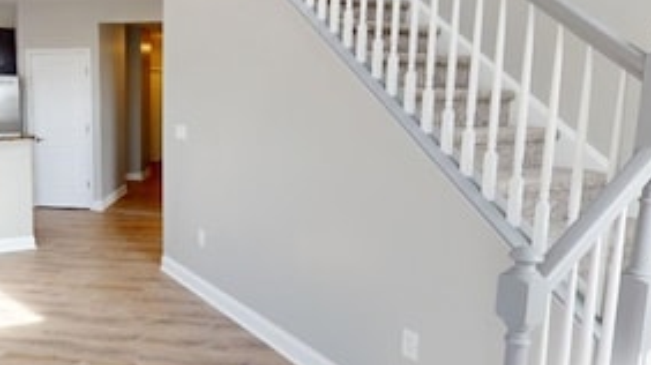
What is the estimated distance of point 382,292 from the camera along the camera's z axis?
103 inches

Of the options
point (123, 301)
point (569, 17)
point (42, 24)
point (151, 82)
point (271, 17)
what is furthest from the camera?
point (151, 82)

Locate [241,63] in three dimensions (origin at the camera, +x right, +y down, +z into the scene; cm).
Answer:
(-52, -70, 334)

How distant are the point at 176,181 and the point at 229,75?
3.50 ft

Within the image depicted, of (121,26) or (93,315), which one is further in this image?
(121,26)

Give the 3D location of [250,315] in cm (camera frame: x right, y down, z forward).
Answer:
(-48, 80, 347)

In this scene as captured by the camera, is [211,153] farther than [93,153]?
No

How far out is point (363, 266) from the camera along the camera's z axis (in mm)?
2698

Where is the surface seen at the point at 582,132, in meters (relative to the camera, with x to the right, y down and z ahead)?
(0.72, -0.15, 2.00)

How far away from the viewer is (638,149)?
6.21ft

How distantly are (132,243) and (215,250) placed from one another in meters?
1.72

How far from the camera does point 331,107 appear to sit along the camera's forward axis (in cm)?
276

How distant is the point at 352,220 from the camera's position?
8.93 feet

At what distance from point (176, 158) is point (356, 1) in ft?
5.44

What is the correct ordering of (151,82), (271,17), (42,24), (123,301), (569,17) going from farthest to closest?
(151,82) > (42,24) > (123,301) > (271,17) > (569,17)

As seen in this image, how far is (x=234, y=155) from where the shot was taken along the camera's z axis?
137 inches

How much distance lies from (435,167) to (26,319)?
100 inches

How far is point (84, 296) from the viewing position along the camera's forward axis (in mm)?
3674

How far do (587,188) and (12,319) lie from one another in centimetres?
312

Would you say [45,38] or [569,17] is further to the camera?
[45,38]

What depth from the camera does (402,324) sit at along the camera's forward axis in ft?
8.39

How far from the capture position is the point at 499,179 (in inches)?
101

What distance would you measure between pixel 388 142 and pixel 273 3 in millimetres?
1103
